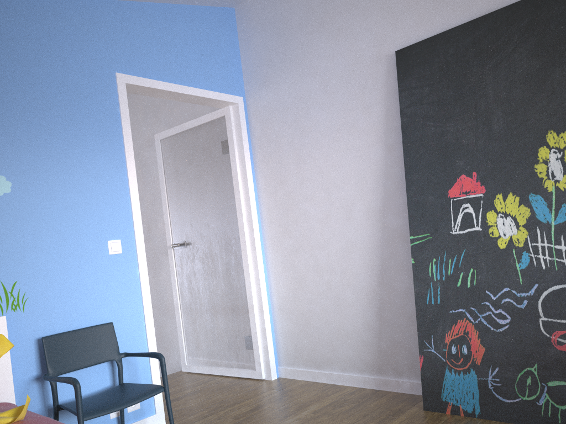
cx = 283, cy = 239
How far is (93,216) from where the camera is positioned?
2742 mm

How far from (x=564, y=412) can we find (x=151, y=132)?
3890 mm

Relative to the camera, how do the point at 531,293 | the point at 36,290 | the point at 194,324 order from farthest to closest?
1. the point at 194,324
2. the point at 36,290
3. the point at 531,293

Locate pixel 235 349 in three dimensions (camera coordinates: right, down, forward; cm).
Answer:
(-37, 86, 381)

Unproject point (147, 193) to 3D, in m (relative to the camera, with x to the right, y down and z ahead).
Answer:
(-1.31, -0.44, 4.72)

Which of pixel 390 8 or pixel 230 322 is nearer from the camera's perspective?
pixel 390 8

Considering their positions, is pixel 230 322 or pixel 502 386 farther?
pixel 230 322

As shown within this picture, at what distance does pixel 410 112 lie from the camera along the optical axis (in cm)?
274

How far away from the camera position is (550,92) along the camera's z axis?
226 cm

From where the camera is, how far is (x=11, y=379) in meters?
2.28

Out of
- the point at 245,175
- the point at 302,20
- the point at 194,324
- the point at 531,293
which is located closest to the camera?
the point at 531,293

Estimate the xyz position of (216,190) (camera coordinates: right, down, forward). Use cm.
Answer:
(-52, -38, 383)

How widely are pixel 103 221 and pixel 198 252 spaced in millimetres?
1288

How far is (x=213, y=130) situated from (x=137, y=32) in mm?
940

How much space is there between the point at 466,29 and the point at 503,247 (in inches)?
45.0

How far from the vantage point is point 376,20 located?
2.93 metres

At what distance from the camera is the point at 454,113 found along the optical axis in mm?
2569

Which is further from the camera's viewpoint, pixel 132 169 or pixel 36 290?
pixel 132 169

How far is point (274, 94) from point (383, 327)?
1.79 meters

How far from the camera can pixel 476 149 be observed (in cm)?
248

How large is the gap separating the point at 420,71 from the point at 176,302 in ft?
8.84

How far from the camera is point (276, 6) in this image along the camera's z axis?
3.45m

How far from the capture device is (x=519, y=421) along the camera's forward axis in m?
2.31
